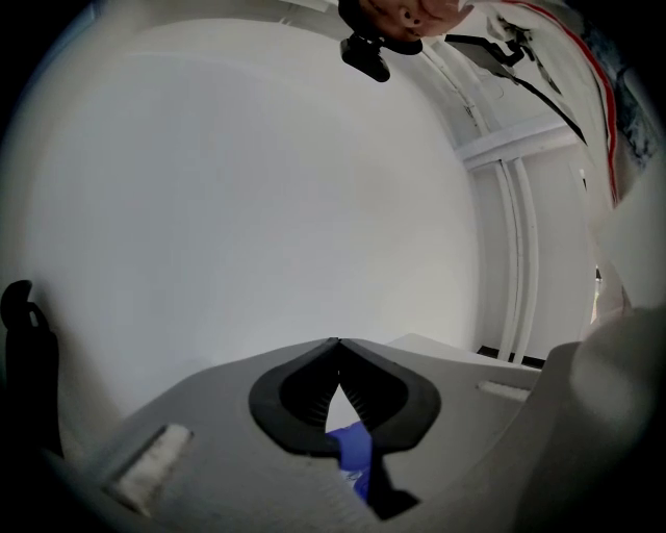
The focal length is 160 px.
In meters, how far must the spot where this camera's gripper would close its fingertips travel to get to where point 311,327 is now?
0.36

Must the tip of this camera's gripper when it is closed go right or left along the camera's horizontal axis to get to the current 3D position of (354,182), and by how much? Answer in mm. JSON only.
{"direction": "right", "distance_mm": 62}

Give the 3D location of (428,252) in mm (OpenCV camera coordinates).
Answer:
(453, -58, 687)

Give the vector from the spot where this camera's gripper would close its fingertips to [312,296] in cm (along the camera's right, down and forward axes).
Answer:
(-6.8, 3.6, 32.7)

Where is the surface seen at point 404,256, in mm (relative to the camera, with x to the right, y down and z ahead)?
(286, -32, 606)

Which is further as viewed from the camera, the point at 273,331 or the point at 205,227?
the point at 273,331

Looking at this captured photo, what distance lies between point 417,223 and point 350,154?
41.5 cm

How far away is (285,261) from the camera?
403 millimetres

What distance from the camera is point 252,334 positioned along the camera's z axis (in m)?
0.36

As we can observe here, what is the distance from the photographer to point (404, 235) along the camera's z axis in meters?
0.61

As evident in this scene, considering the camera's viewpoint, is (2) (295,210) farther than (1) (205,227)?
Yes

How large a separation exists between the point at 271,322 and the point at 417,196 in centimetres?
78.9

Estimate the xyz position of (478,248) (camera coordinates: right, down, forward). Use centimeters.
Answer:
(125.9, -14.2, 108.4)

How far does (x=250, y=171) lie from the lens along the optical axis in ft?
1.16

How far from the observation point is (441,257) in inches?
29.63

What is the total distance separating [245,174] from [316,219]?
0.23 metres

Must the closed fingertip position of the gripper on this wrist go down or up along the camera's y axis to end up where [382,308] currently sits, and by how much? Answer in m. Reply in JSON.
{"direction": "down", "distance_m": 0.110}

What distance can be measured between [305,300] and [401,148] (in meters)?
0.80

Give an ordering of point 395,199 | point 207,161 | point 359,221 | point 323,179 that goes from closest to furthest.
1. point 207,161
2. point 323,179
3. point 359,221
4. point 395,199

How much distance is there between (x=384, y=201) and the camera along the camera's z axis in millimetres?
560

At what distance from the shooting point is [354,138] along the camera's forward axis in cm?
50.2

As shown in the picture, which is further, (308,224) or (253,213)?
(308,224)

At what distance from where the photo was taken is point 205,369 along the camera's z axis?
29.7 cm

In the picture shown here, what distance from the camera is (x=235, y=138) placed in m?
0.33

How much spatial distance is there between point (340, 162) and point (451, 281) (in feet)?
2.88

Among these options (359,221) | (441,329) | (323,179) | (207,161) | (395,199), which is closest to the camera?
(207,161)

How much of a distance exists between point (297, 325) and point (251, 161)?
0.47 metres
